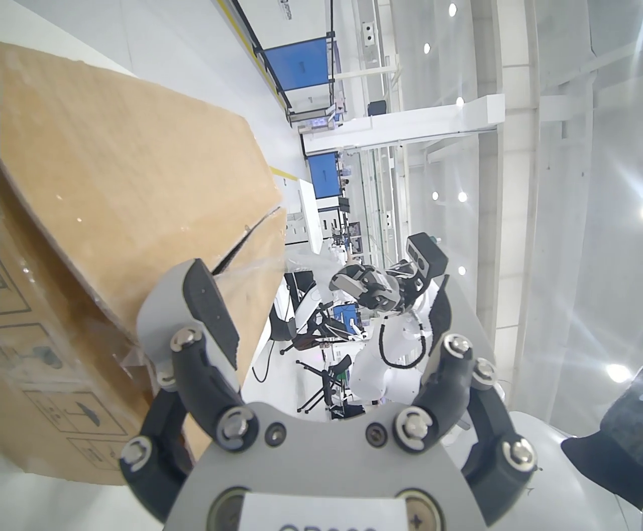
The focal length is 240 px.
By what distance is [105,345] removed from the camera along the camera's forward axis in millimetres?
100

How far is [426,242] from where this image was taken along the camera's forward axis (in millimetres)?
349

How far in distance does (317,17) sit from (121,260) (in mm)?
3937

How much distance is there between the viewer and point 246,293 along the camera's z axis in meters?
0.238

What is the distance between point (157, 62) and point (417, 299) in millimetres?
1813

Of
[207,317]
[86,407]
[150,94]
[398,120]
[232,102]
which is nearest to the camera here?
[207,317]

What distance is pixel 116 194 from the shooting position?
0.339 feet

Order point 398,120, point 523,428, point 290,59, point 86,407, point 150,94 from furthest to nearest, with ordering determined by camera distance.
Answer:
1. point 398,120
2. point 290,59
3. point 523,428
4. point 150,94
5. point 86,407

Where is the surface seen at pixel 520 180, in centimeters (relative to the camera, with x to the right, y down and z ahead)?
(526.3, -234.5, 634.0)

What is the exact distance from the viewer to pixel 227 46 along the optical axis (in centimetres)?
226.3

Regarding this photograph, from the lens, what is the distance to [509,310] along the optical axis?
5.558 metres

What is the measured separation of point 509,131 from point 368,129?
3.806 m

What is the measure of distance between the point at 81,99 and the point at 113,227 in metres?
0.055

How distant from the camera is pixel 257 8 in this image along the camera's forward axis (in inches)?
95.26

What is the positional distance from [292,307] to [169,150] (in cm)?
208.3

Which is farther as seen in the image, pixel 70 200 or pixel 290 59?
pixel 290 59

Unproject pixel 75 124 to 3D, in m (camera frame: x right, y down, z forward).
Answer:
(-0.102, -0.056, 0.088)

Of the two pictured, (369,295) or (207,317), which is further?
(369,295)

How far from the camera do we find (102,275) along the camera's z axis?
90mm

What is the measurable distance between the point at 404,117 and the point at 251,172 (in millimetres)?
7694

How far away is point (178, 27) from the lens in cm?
144.0

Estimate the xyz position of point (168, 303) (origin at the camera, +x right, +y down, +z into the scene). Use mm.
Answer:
(-53, 13, 78)

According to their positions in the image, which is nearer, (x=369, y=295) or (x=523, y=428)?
(x=369, y=295)
